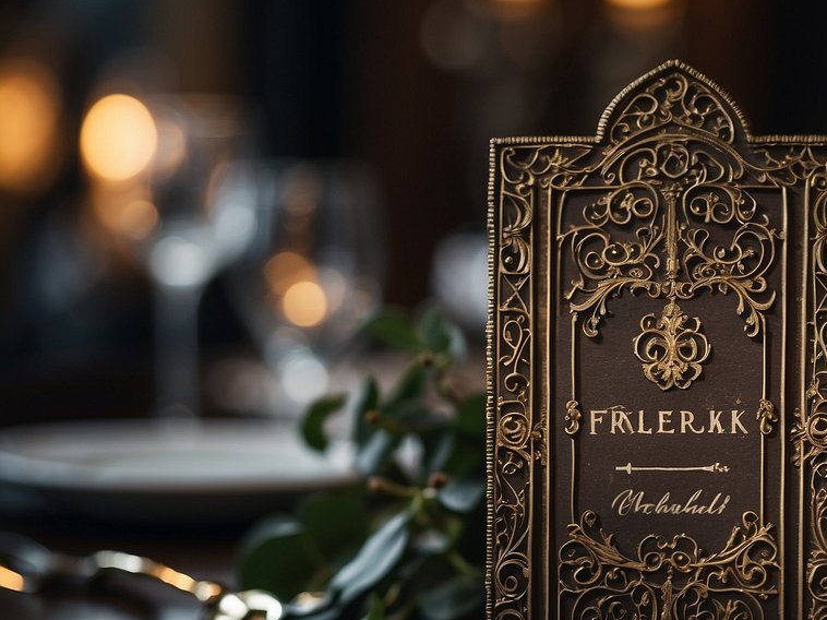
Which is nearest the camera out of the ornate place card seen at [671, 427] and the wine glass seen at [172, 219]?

the ornate place card

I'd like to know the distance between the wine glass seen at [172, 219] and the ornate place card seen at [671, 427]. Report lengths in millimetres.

828 mm

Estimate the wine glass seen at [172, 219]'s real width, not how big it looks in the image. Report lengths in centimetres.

8.8 cm

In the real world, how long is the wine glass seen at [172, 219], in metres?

0.198 m

